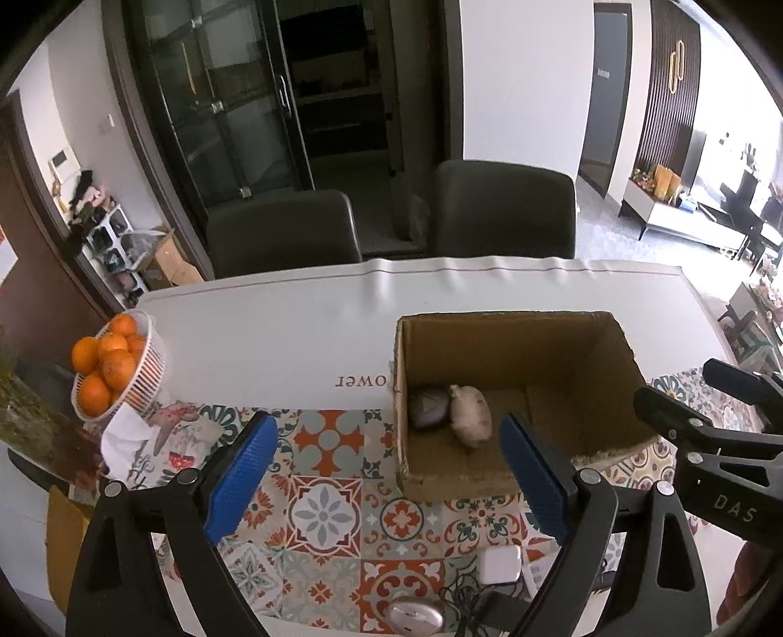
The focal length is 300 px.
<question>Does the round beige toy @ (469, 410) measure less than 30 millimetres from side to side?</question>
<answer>No</answer>
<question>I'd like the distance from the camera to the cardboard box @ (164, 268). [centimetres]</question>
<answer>134.9</answer>
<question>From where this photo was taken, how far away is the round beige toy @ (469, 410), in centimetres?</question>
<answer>33.1</answer>
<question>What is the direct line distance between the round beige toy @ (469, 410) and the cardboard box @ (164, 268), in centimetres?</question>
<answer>176.9</answer>
